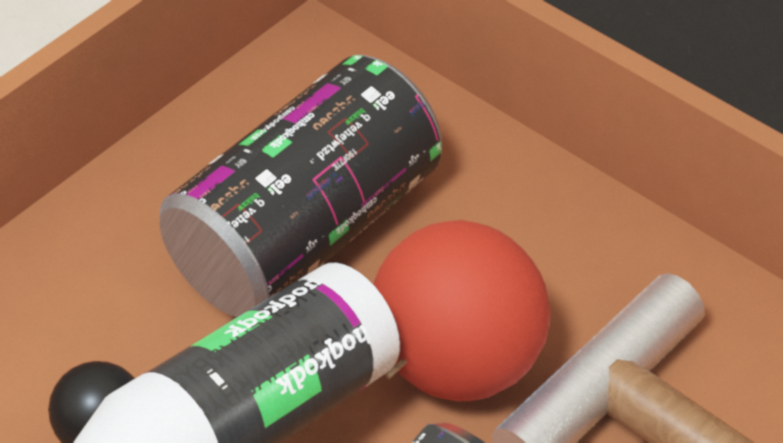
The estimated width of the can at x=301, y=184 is 6.4 centimeters.
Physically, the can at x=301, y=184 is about 13.4 centimeters in length.
